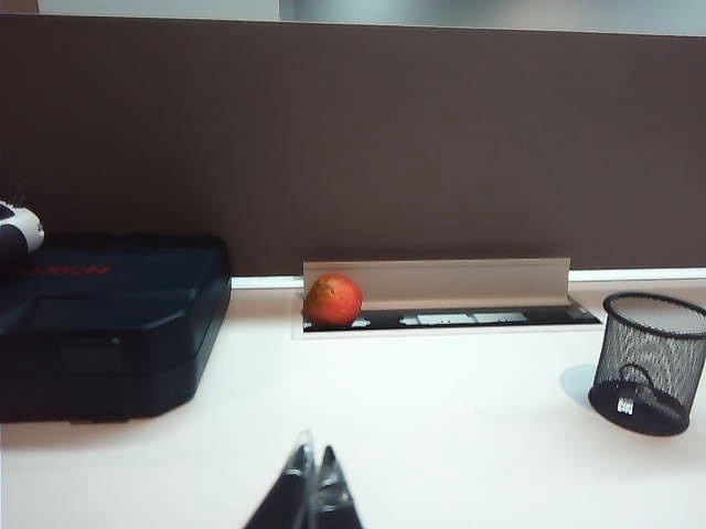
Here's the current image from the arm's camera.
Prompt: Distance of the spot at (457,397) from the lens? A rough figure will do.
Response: Around 0.47 m.

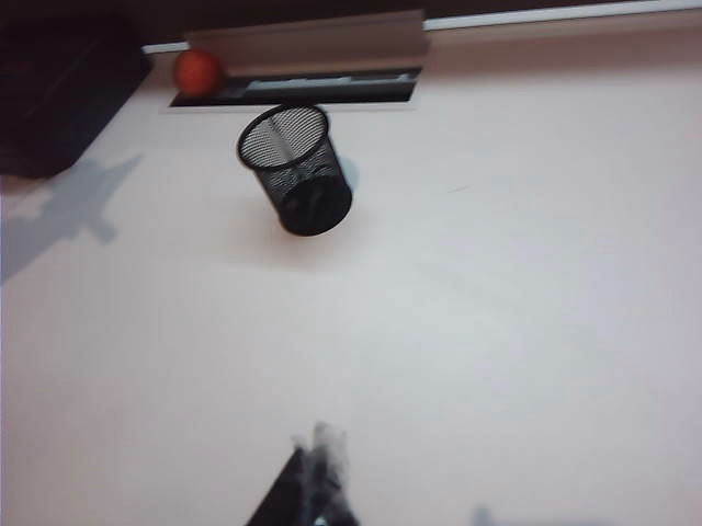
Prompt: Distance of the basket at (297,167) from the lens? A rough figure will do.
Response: Around 0.44 m.

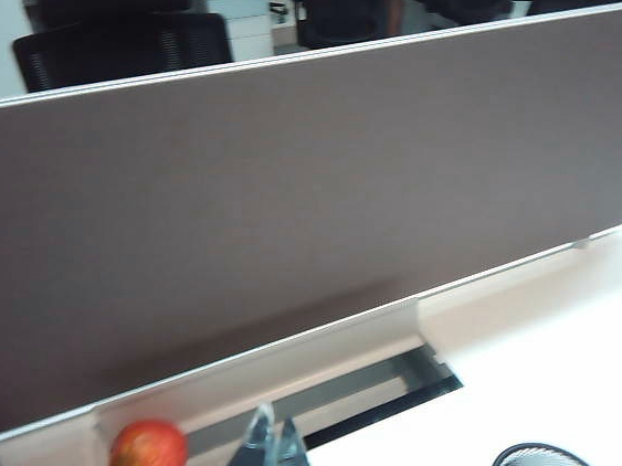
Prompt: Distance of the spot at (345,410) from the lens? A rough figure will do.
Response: Around 0.54 m.

